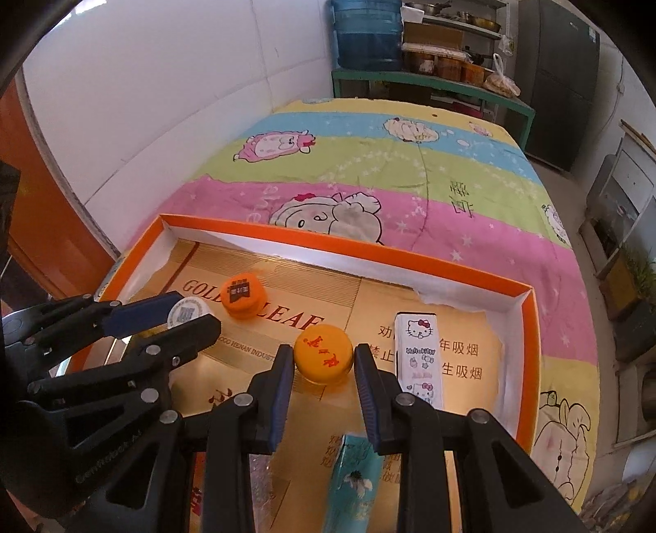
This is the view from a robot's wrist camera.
**What depth would a depth sensor at the camera report for the spot at pixel (126, 283)?
A) 3.7 in
B) 6.6 in**
B) 6.6 in

**Measure the straight-line distance from the spot at pixel (454, 229) to the spot at pixel (496, 440).
A) 3.2 in
B) 7.1 in**
B) 7.1 in

**Estimate the camera's range to the spot at pixel (204, 118).
A) 11.6 in
B) 8.2 in**
A) 11.6 in

**Compared with the spot at pixel (113, 289), is the spot at pixel (161, 106) closer to the camera?
A) No
B) Yes**
A) No

**hey which is further back, the spot at pixel (454, 229) or the spot at pixel (256, 446)
A) the spot at pixel (454, 229)
B) the spot at pixel (256, 446)**
A) the spot at pixel (454, 229)

**Depth of the spot at pixel (496, 440) from the viewer?
A) 2.1 in
B) 1.0 in**
A) 2.1 in

**how far between the spot at pixel (161, 106) and the spot at pixel (256, 446)
A) 30.4 in
B) 62.0 in
C) 14.9 in**
C) 14.9 in

